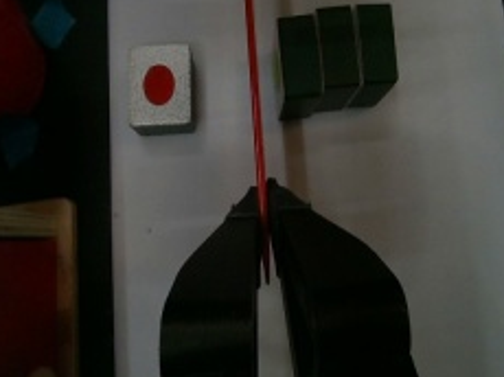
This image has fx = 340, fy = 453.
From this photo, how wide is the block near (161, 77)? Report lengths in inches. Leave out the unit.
1.4

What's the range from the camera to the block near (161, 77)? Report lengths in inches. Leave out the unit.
8.0

